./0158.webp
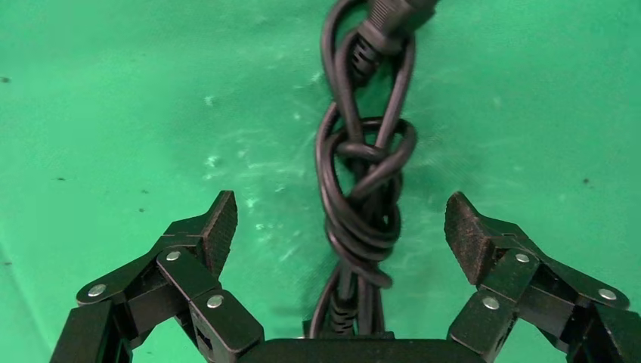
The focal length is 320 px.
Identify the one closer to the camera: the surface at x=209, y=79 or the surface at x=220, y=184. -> The surface at x=209, y=79.
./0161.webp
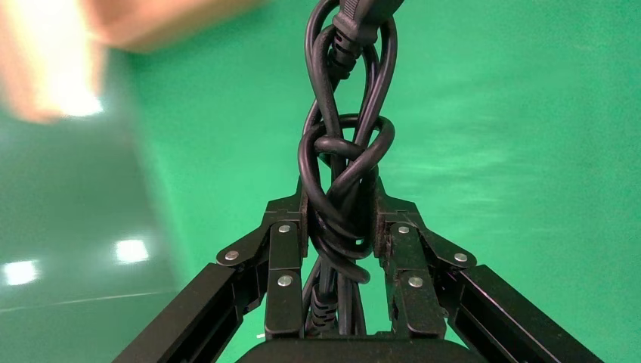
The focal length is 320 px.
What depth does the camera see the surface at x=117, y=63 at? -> 35.2cm.
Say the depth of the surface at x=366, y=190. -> 14.6cm.
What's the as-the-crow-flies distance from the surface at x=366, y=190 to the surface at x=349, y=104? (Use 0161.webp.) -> 20.5cm.
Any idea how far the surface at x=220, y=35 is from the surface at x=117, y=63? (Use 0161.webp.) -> 12.2cm.
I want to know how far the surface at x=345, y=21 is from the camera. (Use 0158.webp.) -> 15.4cm.
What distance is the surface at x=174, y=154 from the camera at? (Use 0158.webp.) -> 18.7cm.
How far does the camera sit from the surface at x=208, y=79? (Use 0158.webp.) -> 16.6cm.
